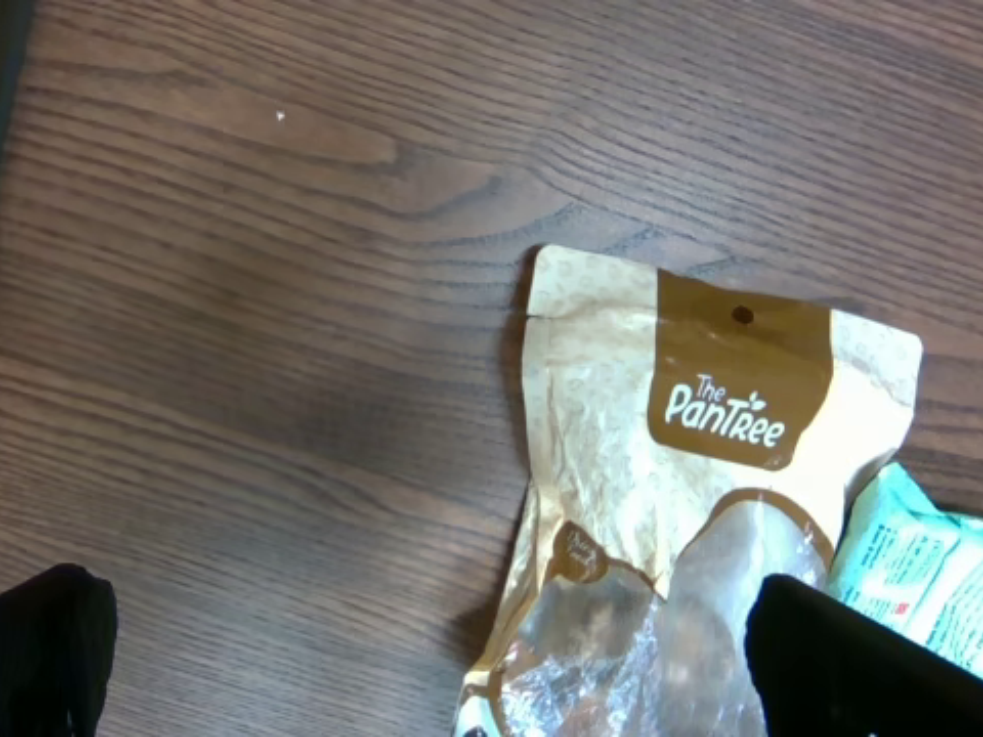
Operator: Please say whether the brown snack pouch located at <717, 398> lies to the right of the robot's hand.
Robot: Yep.
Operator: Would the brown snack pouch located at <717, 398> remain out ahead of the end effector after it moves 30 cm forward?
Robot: Nope.
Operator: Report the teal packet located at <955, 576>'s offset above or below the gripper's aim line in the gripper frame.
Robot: 0.10 m down.
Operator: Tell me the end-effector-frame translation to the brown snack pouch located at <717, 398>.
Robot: 0.10 m to the right, 0.04 m down, 0.13 m forward.
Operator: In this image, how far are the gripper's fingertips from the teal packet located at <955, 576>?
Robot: 0.25 m.
